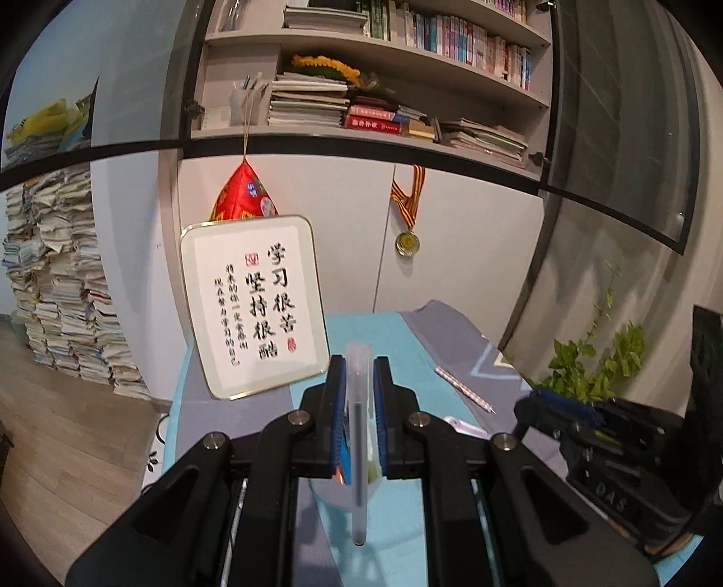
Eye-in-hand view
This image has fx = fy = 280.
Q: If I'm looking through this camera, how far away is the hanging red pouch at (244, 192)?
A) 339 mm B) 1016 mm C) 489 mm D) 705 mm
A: C)
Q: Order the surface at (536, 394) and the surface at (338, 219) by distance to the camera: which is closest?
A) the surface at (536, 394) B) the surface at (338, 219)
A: A)
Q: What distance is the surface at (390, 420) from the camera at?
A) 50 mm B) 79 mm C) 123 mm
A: B)
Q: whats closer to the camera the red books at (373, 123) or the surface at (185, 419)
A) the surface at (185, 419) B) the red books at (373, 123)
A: A)
